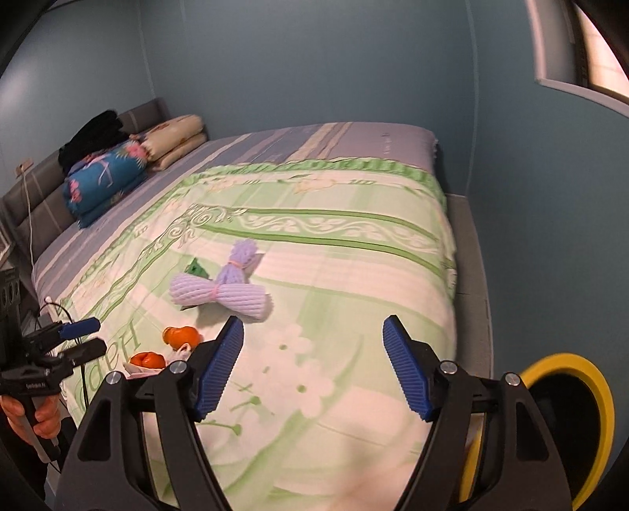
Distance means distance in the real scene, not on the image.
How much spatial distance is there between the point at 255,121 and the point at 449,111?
136.3 cm

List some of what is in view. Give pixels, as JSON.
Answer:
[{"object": "lilac foam net", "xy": [225, 293]}]

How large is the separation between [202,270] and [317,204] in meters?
0.281

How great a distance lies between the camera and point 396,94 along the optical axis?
1153mm

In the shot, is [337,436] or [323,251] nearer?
[337,436]

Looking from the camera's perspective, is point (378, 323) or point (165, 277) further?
point (165, 277)

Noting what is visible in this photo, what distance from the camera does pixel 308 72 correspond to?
123.2 cm

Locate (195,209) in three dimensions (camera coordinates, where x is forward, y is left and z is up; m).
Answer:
(0.669, 0.363, 0.140)

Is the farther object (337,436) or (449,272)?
(449,272)

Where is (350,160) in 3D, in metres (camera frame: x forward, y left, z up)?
(0.775, -0.126, 0.324)

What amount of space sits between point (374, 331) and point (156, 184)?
1454 millimetres

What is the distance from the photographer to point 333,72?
3.892 ft

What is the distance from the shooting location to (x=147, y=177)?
4.541 feet

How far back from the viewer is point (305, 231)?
1.529 ft

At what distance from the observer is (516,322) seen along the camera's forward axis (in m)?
0.527

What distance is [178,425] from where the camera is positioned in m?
0.046

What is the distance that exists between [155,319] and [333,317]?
32.9 cm

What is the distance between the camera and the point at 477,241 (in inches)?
42.02
